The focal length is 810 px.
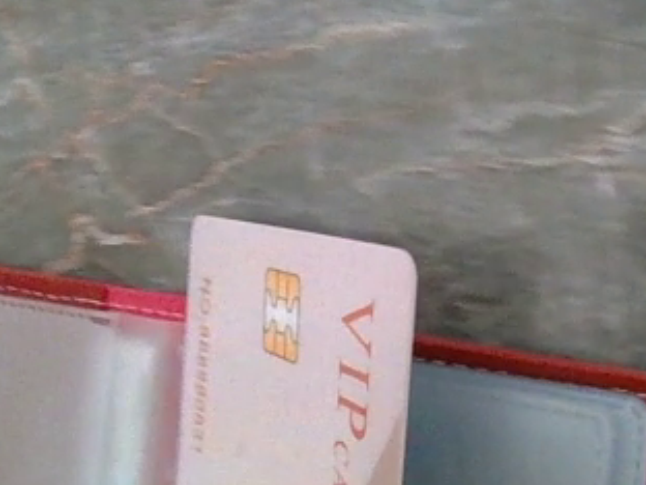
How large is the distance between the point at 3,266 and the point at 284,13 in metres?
0.070

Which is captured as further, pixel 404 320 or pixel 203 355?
pixel 203 355

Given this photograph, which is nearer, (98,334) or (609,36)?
(609,36)

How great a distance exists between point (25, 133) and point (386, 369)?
9.0 centimetres

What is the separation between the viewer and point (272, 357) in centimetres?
10.6

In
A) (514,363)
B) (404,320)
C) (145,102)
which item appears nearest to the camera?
(404,320)

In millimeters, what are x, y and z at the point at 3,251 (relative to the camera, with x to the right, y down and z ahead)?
(-58, 2, 151)

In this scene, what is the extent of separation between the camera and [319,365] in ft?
0.324

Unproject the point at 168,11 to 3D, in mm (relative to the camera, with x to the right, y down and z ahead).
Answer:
(-25, -37, 135)

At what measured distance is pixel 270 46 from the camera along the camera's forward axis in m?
0.126

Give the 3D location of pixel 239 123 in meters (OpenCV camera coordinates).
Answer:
(-0.013, -0.019, 0.129)

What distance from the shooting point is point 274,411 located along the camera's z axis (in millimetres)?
105

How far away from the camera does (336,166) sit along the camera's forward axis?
0.397 feet

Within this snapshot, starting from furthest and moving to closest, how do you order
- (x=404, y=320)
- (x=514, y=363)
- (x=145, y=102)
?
1. (x=145, y=102)
2. (x=514, y=363)
3. (x=404, y=320)

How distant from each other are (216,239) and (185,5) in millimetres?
42

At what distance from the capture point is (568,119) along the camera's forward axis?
0.348 ft

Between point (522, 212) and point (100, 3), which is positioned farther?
point (100, 3)

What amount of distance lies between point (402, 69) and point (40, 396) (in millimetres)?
85

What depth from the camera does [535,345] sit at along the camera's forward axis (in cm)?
10.8

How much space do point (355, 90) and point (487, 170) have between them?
24 mm

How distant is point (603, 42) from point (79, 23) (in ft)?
0.289

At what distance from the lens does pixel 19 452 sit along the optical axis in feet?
0.485

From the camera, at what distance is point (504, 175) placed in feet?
0.360
